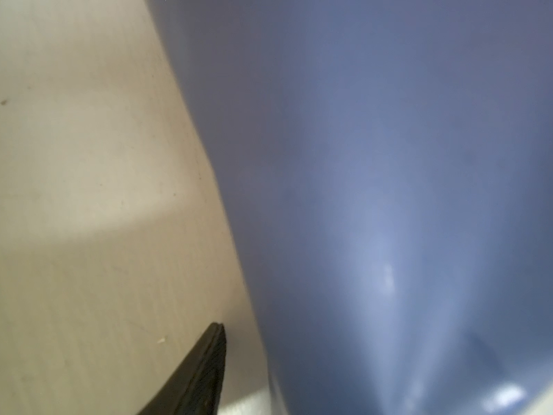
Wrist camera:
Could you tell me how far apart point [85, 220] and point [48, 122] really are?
roughly 3.4 cm

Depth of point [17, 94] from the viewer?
8.1 cm, roughly.

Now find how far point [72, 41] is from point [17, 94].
I get 2.5 cm.

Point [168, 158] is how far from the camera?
Point [168, 158] sits about 9.4 cm away.

